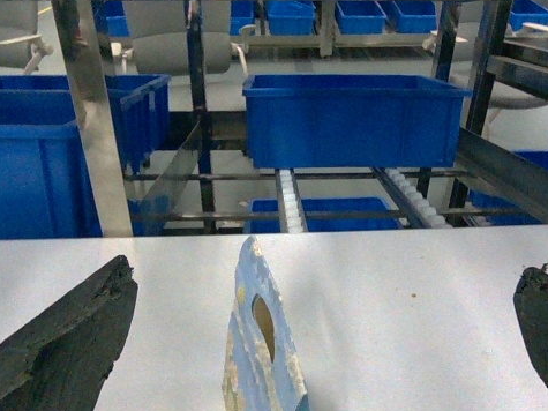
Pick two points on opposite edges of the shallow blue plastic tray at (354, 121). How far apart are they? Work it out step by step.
True size ≈ 43.7 cm
Endpoints: (247, 121), (458, 121)
Size in pixels = 458 − 247 = 211 px
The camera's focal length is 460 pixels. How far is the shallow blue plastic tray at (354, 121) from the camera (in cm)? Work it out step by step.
Depth = focal length × true size ÷ size in pixels = 460 × 43.7 ÷ 211 = 95.3 cm
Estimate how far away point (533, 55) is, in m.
1.01
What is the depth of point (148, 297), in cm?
48.1
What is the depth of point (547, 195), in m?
0.79
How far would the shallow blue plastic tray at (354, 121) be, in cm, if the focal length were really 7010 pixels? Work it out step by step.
Depth = focal length × true size ÷ size in pixels = 7010 × 43.7 ÷ 211 = 1451.8 cm
